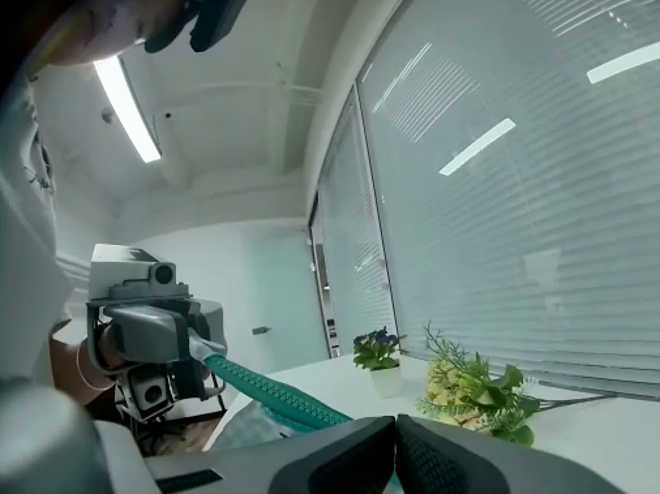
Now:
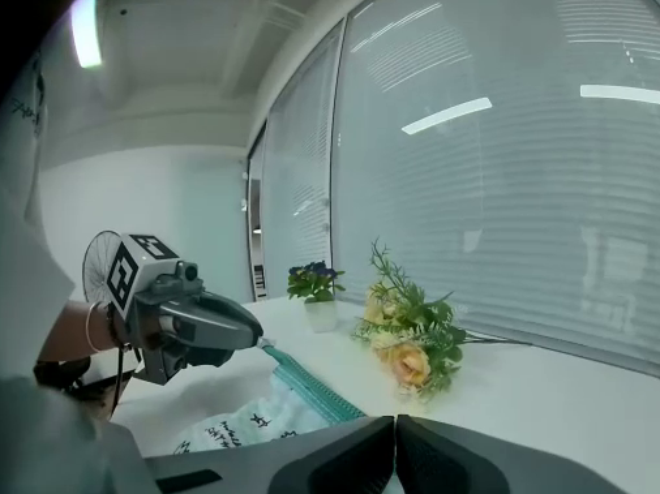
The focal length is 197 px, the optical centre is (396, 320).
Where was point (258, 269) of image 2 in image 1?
[331, 322]
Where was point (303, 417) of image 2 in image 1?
out of view
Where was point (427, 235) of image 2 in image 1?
[485, 283]
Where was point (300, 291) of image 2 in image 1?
[365, 361]
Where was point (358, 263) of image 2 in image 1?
[421, 318]
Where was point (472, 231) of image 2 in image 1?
[533, 272]
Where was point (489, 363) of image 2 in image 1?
[568, 429]
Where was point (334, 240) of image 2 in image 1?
[395, 298]
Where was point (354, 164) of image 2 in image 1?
[401, 222]
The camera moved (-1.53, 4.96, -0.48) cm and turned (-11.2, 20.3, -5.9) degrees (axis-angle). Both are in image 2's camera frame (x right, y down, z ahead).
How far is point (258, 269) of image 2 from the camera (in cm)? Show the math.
Match in image 1: (331, 322)
Lens distortion: too large to triangulate
Depth ≈ 209.1 cm
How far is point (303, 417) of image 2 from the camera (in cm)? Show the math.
Match in image 1: out of view, so can't triangulate
Depth ≈ 16.5 cm
